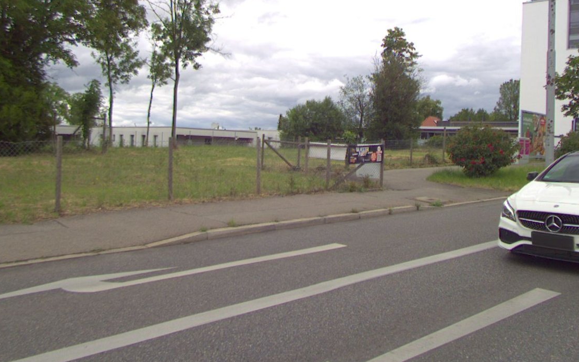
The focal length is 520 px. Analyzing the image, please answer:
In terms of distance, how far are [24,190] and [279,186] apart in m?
5.63

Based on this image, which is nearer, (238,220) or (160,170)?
(238,220)

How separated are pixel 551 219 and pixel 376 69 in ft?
185

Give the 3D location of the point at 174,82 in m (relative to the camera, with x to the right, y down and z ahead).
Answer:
(-7.34, -6.04, 32.44)

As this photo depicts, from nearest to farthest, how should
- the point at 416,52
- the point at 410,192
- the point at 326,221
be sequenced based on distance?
the point at 326,221 < the point at 410,192 < the point at 416,52

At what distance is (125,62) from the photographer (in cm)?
3757

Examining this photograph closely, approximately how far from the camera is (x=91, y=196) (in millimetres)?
10584

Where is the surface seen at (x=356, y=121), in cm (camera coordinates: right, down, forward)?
(765, -652, 5883)

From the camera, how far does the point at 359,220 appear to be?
32.3 feet

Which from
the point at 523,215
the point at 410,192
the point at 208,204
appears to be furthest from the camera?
the point at 410,192

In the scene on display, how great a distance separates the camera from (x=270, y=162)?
20.4 m

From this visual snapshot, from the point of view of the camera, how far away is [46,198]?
32.3ft

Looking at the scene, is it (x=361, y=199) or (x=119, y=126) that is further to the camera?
(x=119, y=126)

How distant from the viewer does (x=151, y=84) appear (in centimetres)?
3984

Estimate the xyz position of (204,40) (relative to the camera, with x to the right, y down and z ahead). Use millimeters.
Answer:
(-5418, -8595, 32278)

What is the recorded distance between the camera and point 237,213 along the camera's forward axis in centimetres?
950

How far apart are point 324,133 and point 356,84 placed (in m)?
9.01

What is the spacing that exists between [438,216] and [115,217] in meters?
6.11

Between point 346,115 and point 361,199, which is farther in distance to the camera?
point 346,115

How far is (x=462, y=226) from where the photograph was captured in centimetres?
919

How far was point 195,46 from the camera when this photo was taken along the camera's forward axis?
3049 cm

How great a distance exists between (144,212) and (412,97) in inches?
2120

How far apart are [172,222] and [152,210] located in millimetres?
1153
